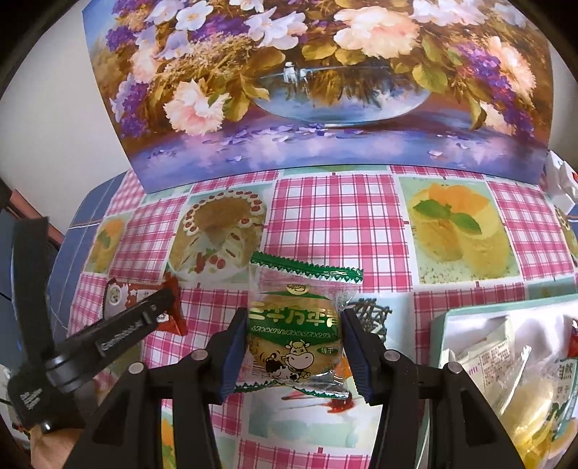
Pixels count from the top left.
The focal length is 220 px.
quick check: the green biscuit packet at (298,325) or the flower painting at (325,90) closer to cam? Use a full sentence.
Of the green biscuit packet at (298,325) and the flower painting at (325,90), the shallower in depth is the green biscuit packet.
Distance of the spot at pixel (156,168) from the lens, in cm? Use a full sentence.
In camera coordinates, the spot at pixel (156,168) has a depth of 26.0 cm.
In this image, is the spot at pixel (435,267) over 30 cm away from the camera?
No
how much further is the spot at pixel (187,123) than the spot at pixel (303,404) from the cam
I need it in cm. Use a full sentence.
The distance from the camera to the spot at pixel (187,123) exceeds that to the spot at pixel (303,404) by 7.4 cm.
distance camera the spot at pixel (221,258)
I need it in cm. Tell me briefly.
The depth of the spot at pixel (221,258) is 20.4 cm.
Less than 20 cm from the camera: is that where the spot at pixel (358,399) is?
Yes
